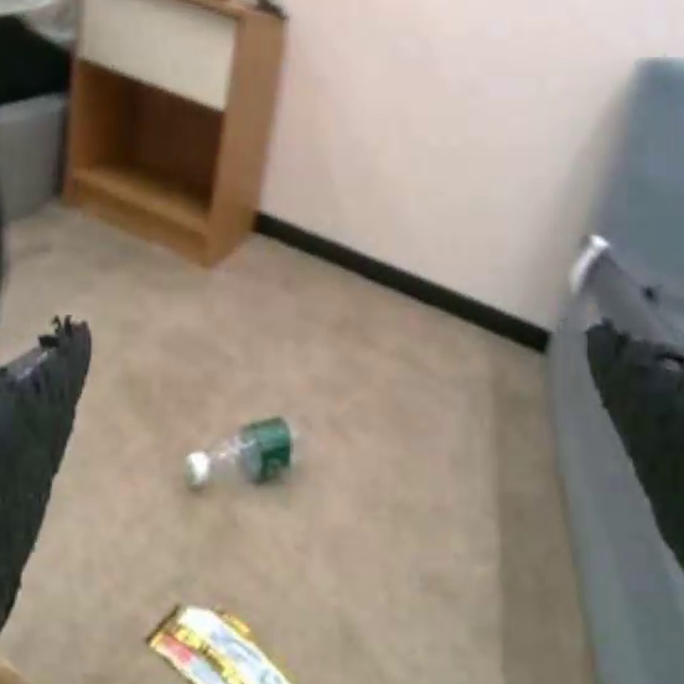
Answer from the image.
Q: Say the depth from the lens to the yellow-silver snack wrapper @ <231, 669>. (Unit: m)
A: Maybe 0.617 meters.
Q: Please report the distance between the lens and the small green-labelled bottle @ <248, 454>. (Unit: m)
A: Depth: 0.845 meters.
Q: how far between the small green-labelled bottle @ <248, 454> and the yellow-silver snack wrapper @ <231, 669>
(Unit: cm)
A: Just about 26.5 centimeters.
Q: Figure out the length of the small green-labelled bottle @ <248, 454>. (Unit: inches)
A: Probably 6.0 inches.
